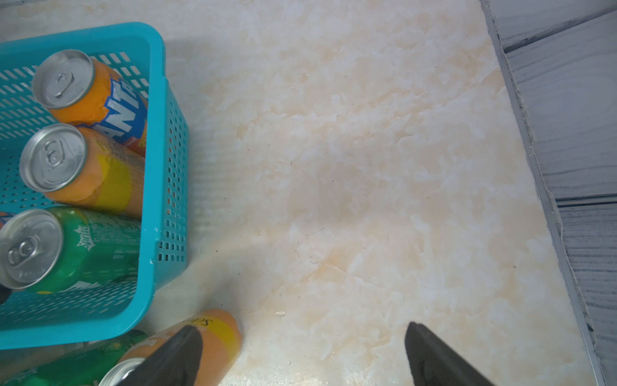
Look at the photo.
**Question:** How far away is the orange grapefruit can @ column 215, row 323 from the hand's fingertips, in cm? A rough figure will do. Reply in plain English.
**Answer:** The orange grapefruit can @ column 215, row 323 lies roughly 16 centimetres from the fingertips.

**Question:** How far forward along the gripper's axis does the plain green can @ column 67, row 248 sit relative to the gripper's fingertips, in cm? A rough figure will do. Reply in plain English.
**Answer:** In the gripper's forward direction, the gap from the tips to the plain green can @ column 67, row 248 measures 6 centimetres.

**Question:** What advance is still needed to bring the fingertips level with the teal plastic basket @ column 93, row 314, in cm? A rough figure will do. Reply in plain English.
**Answer:** The gripper's remaining advance to be level with the teal plastic basket is 5 centimetres.

**Question:** I need to line up with the plain green can @ column 67, row 248. How far sideways, in cm? A rough figure will do. Reply in plain English.
**Answer:** Centering the tool tip on the plain green can @ column 67, row 248 calls for a sideways translation of 18 centimetres to the left.

